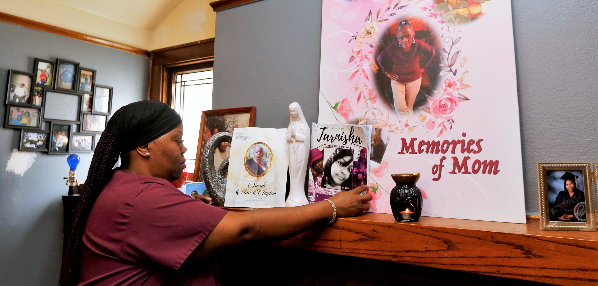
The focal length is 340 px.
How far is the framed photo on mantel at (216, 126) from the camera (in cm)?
156.1
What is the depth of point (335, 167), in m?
1.212
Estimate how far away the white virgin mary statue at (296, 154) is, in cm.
122.2
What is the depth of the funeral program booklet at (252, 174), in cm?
131.4
